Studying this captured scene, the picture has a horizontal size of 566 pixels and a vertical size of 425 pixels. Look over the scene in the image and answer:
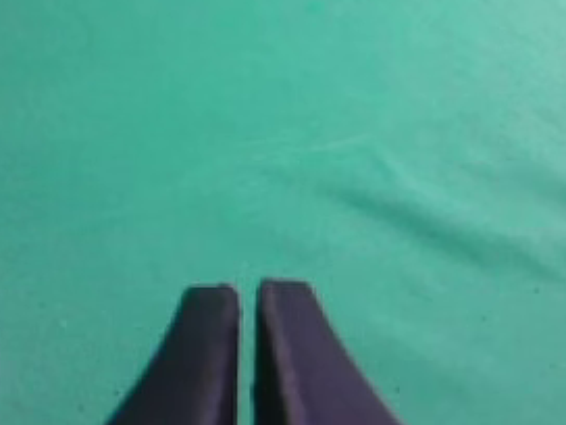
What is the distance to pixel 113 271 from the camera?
41.4 centimetres

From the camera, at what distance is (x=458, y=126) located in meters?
0.46

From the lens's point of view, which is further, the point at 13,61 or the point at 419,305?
the point at 13,61

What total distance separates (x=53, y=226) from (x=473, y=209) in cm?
17.5

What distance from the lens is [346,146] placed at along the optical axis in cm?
45.5

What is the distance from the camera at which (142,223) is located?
1.410ft

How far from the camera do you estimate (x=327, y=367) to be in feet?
0.32

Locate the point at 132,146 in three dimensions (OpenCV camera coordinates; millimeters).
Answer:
(-68, -29, 460)

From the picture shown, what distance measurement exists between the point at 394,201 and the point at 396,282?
4.1cm

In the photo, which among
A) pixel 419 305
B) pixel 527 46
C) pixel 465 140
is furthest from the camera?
pixel 527 46

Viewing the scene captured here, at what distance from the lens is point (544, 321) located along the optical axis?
0.39 m

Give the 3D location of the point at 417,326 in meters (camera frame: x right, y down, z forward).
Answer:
(0.050, 0.042, 0.393)

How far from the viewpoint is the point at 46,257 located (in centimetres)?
42.0

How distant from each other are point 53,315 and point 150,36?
171mm

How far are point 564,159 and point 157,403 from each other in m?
0.38

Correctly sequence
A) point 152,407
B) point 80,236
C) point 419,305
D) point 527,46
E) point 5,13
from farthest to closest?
point 5,13, point 527,46, point 80,236, point 419,305, point 152,407

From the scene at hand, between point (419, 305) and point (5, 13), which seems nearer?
point (419, 305)

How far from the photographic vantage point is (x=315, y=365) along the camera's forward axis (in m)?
0.10

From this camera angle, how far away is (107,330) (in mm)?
396

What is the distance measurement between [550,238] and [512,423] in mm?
84

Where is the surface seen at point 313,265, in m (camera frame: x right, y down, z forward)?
(0.012, 0.021, 0.413)

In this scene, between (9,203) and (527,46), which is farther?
(527,46)

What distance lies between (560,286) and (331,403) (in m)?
0.33
